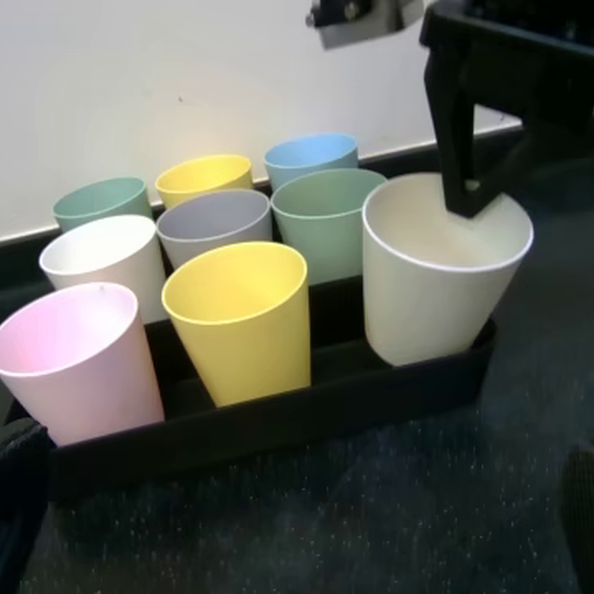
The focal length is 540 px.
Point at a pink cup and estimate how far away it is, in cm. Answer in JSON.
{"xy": [103, 398], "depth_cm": 25.0}
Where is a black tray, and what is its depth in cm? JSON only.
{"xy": [363, 393], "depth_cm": 26.9}
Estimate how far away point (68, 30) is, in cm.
41.4
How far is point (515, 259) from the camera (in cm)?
22.7
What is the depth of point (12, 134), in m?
0.448
